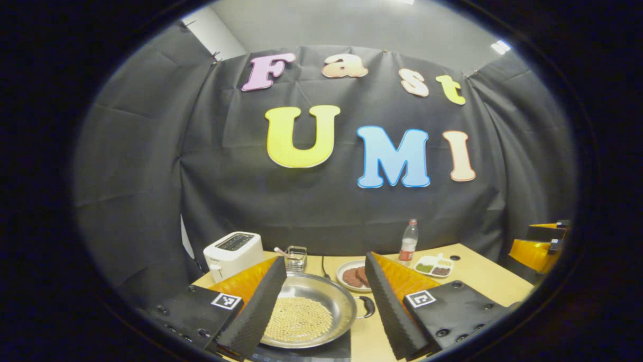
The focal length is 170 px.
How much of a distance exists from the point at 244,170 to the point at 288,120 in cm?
34.3

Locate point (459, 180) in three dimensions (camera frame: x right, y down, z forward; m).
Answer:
(0.796, -0.006, 0.737)

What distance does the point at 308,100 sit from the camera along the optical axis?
0.77 meters

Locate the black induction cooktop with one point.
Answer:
(330, 351)

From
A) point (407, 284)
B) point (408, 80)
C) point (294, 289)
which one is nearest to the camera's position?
point (407, 284)

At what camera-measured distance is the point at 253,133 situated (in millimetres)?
758

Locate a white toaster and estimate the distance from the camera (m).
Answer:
[233, 254], 0.405 m

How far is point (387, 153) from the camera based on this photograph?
760 millimetres

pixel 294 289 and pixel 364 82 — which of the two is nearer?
pixel 294 289

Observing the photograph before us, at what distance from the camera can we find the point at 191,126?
748 millimetres

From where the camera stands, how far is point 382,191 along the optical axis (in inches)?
29.95

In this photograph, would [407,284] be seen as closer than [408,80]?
Yes

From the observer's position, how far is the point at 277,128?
75.9 cm

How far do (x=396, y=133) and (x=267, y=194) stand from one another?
718mm

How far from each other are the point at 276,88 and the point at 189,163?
678 mm

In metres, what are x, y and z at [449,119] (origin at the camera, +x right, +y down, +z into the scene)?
(0.788, -0.432, 0.756)

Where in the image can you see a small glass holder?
[296,258]

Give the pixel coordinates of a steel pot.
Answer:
(307, 314)

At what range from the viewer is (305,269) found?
61.1 cm

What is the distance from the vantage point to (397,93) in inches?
30.14

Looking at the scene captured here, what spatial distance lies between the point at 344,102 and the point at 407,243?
0.80 meters
